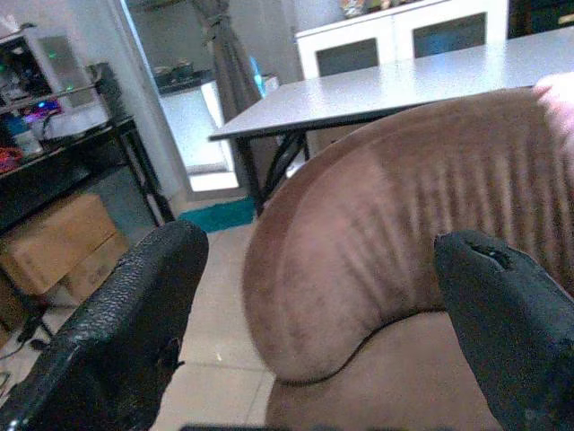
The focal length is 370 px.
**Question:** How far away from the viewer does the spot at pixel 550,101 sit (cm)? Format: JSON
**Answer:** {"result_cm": 60.8}

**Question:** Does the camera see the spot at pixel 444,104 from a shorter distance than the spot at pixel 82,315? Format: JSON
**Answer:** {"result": false}

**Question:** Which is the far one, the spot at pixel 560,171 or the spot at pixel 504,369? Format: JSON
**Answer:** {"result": "spot at pixel 560,171"}

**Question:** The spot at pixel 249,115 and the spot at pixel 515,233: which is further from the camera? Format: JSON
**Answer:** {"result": "spot at pixel 249,115"}

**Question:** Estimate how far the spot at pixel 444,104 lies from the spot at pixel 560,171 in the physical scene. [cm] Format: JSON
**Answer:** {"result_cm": 23.0}

